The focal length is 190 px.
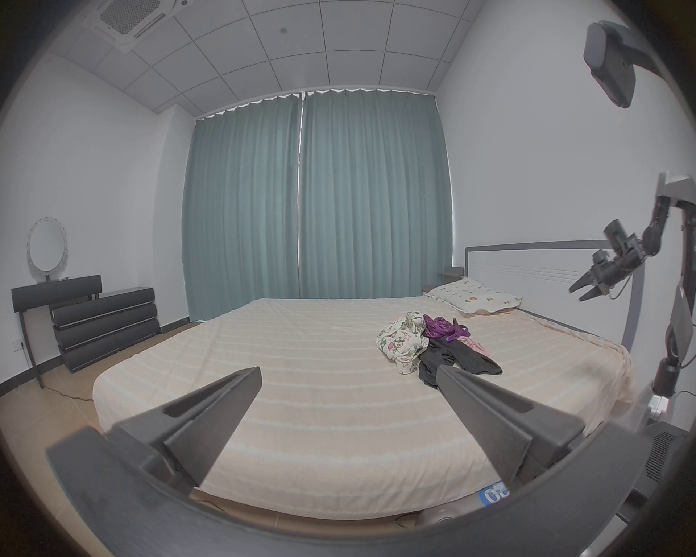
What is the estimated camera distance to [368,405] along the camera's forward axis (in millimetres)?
414

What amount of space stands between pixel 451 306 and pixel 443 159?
1.726 m

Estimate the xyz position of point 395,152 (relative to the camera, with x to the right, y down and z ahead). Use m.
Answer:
(0.537, -1.413, 1.831)

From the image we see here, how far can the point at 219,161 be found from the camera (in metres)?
1.856

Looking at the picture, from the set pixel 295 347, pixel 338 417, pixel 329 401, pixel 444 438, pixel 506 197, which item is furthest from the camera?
pixel 506 197

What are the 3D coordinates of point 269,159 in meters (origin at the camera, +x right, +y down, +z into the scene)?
(-0.899, -1.370, 1.860)

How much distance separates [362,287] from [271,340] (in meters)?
1.337

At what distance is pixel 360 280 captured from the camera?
2.006 meters

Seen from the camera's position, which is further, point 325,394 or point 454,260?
point 454,260

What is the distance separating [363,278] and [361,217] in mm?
646

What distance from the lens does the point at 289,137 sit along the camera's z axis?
181.9 cm

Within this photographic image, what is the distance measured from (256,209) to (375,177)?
1373 millimetres

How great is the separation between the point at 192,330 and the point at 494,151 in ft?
7.874

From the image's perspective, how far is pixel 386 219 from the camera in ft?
6.315

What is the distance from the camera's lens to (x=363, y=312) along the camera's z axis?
4.127 ft

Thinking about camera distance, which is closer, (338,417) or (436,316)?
(338,417)

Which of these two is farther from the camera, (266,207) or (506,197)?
(266,207)

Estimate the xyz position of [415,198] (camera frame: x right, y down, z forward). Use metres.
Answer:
(0.742, -0.872, 1.897)

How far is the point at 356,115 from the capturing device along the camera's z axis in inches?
70.18

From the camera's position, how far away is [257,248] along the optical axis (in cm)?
199.2

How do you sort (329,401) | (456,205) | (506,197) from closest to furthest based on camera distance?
(329,401), (506,197), (456,205)

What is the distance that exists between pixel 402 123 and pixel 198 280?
3196 millimetres

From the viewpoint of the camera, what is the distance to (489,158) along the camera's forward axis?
1.149 m
